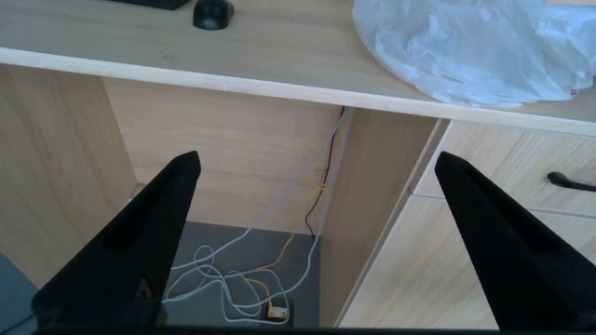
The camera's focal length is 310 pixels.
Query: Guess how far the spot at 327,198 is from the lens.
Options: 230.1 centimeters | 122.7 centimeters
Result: 122.7 centimeters
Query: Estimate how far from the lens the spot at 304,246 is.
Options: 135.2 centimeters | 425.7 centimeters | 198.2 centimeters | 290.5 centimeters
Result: 135.2 centimeters
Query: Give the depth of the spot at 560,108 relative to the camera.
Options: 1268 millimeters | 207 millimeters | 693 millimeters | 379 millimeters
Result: 379 millimeters
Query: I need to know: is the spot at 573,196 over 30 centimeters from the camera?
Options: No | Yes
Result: Yes
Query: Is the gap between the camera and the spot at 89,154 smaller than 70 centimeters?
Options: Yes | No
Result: No
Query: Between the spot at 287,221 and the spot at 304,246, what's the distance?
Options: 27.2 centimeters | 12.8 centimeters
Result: 12.8 centimeters
